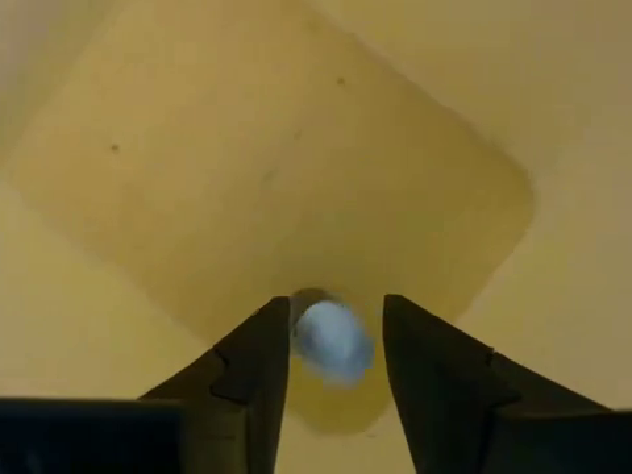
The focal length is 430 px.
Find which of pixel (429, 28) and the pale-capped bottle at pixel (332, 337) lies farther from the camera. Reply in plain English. Between pixel (429, 28) and the pale-capped bottle at pixel (332, 337), the more distant from the lens is pixel (429, 28).
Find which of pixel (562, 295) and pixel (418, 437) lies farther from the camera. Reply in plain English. Between pixel (562, 295) and pixel (418, 437), the more distant from the lens is pixel (562, 295).
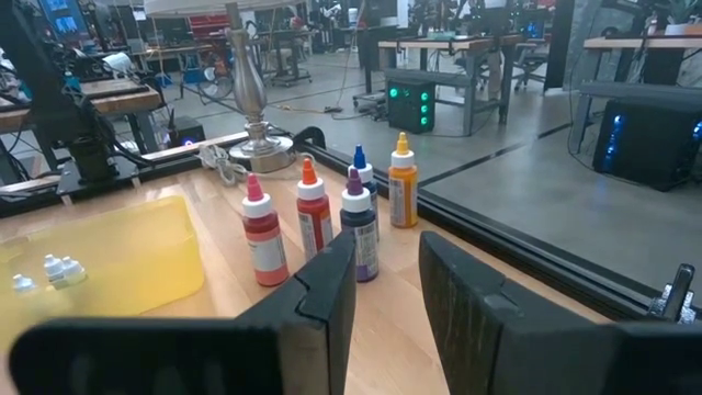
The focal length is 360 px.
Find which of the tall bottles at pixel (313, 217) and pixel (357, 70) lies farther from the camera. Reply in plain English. Between the tall bottles at pixel (313, 217) and pixel (357, 70), the more distant from the lens is pixel (357, 70).
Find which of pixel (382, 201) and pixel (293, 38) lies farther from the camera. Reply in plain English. Between pixel (382, 201) and pixel (293, 38), the more distant from the lens is pixel (293, 38).
